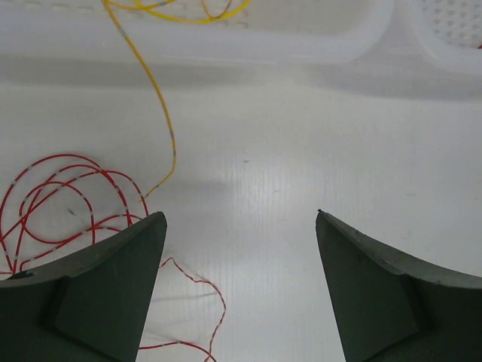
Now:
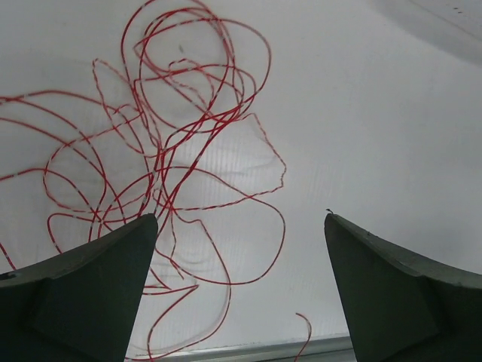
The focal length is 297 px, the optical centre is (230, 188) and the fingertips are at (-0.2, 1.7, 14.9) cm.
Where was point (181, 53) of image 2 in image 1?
[72, 215]
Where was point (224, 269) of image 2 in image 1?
out of view
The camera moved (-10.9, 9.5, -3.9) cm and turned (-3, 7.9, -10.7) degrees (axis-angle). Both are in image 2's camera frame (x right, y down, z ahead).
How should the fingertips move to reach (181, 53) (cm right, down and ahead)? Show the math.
Same point in image 1: (72, 215)
Lens distortion: small
Corrected for the turn = (72, 215) rotated by (3, -7.9, 10.7) degrees = (14, 165)
Parallax in x = 14 - 181 = -167 px
Pixels from centre = 14 - 230 = -216 px
Depth = (focal length * move right - pixels from centre * move ahead) / parallax = (297 * (-10.9) - (-216) * (-3.9)) / (-167) = (-3237.3 - 842.4) / (-167) = -4079.7 / (-167) = 24.4 cm
Right of the camera = (x - centre x) * depth / focal length = (181 - 230) * 24.4 / 297 = -4.0 cm
Down from the camera = (y - centre y) * depth / focal length = (53 - 188) * 24.4 / 297 = -11.1 cm
From the fingertips = (right, down, depth) - fingertips = (-4.0, -11.1, 24.4) - (-0.2, 1.7, 14.9) = (-3.8, -12.8, 9.5) cm
Between the fingers? no
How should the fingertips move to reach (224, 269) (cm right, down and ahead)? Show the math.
Same point in image 1: out of view, so can't triangulate
Depth ~ 28.5 cm
Right of the camera = (x - centre x) * depth / focal length = (224 - 230) * 28.5 / 297 = -0.6 cm
Down from the camera = (y - centre y) * depth / focal length = (269 - 188) * 28.5 / 297 = 7.8 cm
From the fingertips = (right, down, depth) - fingertips = (-0.6, 7.8, 28.5) - (-0.2, 1.7, 14.9) = (-0.4, 6.1, 13.6) cm
Between the fingers? no
